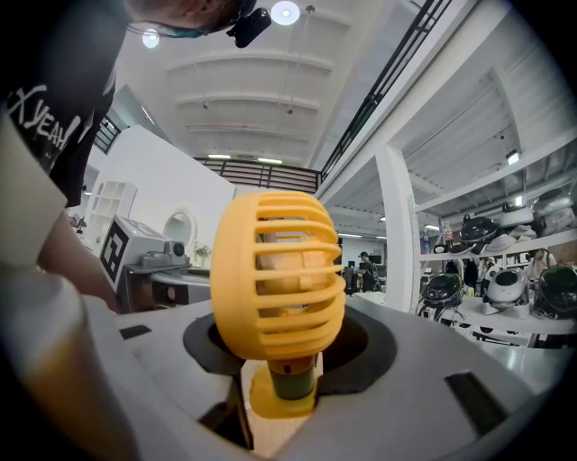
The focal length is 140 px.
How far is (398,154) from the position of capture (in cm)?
119.5

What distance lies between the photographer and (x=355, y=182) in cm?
213.4

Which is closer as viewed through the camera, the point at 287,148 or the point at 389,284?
the point at 389,284

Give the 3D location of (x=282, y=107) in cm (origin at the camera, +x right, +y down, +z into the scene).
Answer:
(-25.3, -444.3, 414.1)

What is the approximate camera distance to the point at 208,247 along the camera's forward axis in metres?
1.642

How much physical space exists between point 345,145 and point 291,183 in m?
1.802

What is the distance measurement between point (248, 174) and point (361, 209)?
3508mm

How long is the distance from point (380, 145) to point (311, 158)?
4.297 m

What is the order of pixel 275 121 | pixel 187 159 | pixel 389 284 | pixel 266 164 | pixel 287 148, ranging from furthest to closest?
pixel 287 148 > pixel 275 121 > pixel 266 164 > pixel 187 159 > pixel 389 284

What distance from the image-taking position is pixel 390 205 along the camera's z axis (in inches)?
45.80

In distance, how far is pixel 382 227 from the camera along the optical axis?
5.017 metres

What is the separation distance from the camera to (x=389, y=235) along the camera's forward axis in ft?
3.761

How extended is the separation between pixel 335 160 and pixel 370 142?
1709 millimetres

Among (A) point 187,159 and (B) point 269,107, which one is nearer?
(A) point 187,159

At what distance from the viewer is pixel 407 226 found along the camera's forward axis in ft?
3.284

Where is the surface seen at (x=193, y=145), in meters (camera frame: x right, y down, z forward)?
(-5.314, -4.471, 5.957)

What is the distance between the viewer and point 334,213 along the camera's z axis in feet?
12.790
